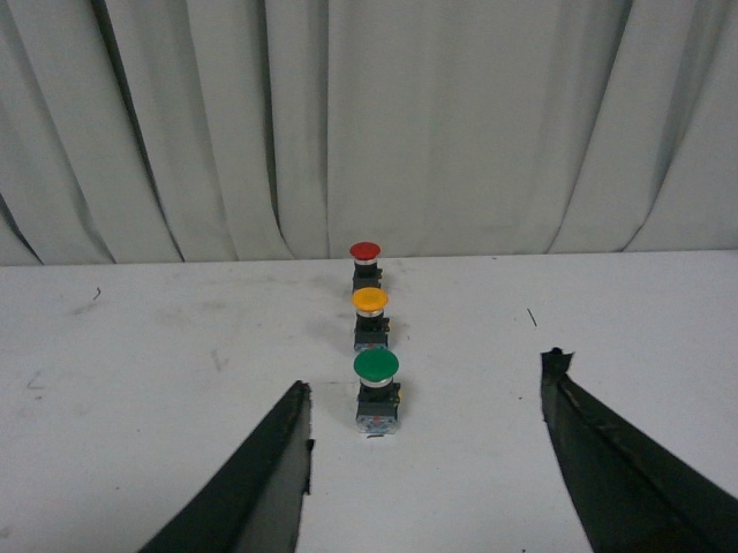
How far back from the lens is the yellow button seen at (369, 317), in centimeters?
Approximately 47.3 cm.
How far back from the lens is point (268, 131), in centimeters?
Approximately 58.8 cm.
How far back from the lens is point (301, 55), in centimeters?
Approximately 52.6 cm.
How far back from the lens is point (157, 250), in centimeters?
Approximately 70.1 cm.
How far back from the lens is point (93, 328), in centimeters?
Approximately 57.2 cm.
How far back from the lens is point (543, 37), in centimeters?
Approximately 51.9 cm.
